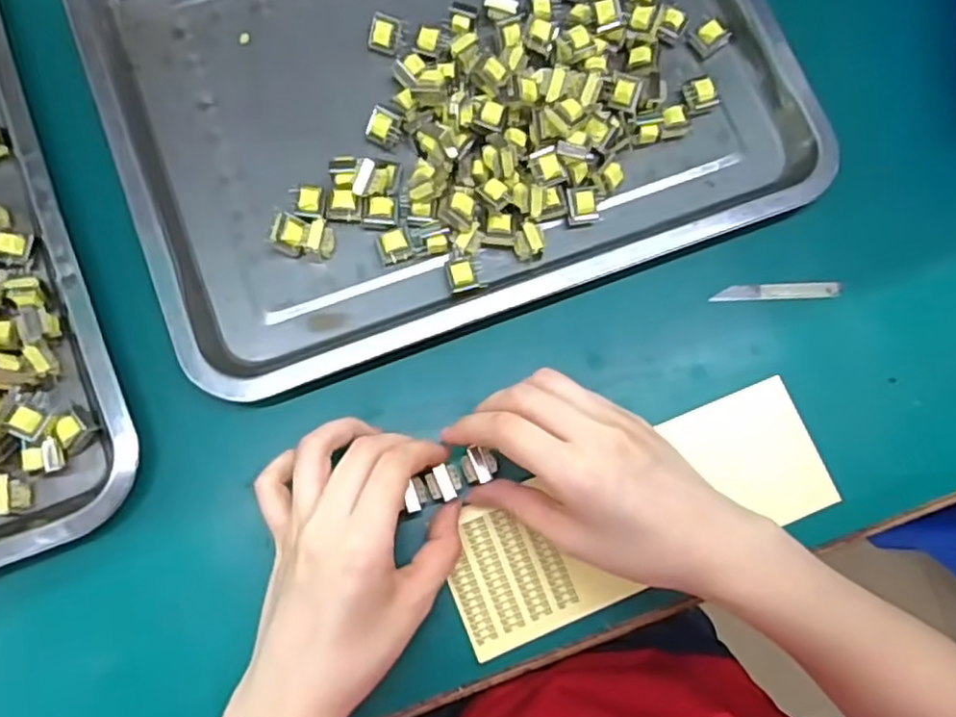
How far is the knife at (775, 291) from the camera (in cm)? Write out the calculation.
Edge pixels: (713, 295), (841, 291)
Real span parallel to the image plane ≈ 7.5 cm
Span in the image = √((841 - 713)² + (295 - 291)²) = 128 px
Focal length ≈ 700 px
Distance from the camera = focal length · real span / span in the image = 700 · 7.5 / 128 = 41.0 cm
